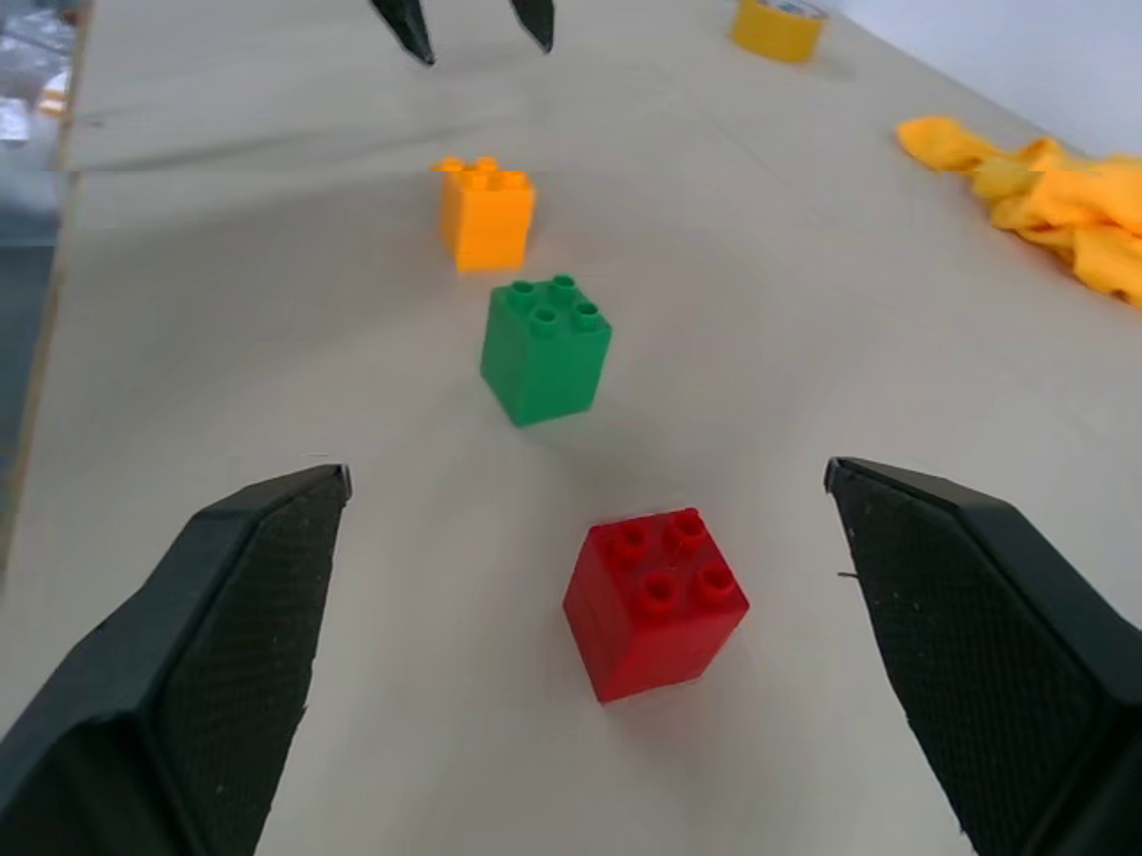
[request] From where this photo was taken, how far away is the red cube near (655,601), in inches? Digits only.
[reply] 6.4
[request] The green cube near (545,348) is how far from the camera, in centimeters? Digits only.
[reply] 22.6
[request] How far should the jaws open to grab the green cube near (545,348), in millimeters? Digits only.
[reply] 44
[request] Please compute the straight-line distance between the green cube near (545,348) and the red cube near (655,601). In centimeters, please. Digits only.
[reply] 9.5
